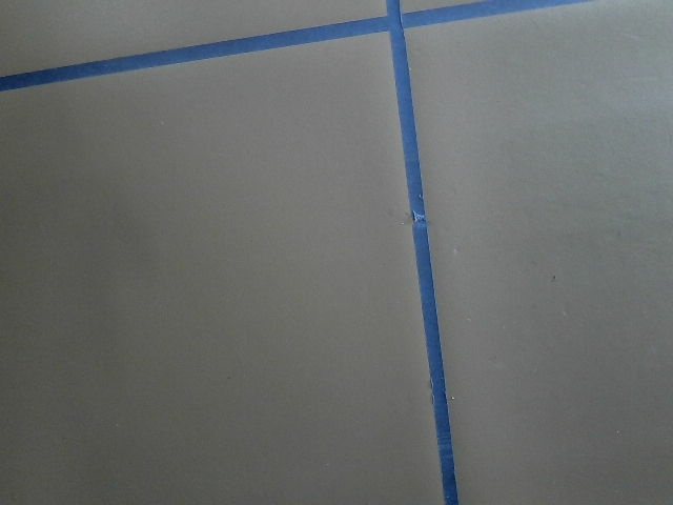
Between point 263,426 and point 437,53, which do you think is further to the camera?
point 263,426

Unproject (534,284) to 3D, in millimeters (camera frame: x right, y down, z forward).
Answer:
(138, 20, 341)

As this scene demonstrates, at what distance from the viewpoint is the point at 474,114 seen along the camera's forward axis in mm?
334

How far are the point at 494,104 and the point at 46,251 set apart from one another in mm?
335

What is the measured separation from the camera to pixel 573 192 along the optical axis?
334mm

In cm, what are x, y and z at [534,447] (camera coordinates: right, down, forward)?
(14.1, 13.7, 34.9)

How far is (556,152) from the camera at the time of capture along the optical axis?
333 millimetres

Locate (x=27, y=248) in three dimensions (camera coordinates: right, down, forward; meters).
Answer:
(-0.226, -0.005, 0.357)

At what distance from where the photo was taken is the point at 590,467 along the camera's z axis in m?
0.348

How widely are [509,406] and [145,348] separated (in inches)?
10.47

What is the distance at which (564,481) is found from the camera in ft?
1.147

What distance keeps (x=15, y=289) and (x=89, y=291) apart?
5.7 cm

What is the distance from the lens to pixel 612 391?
34.3cm

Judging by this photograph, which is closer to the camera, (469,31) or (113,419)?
(469,31)

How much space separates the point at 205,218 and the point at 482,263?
198 mm

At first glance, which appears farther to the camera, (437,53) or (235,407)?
(235,407)

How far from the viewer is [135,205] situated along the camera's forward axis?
1.152 feet

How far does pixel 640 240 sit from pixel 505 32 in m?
0.169

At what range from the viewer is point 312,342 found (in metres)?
0.352

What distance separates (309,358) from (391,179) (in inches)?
5.52

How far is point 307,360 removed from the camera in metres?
0.353
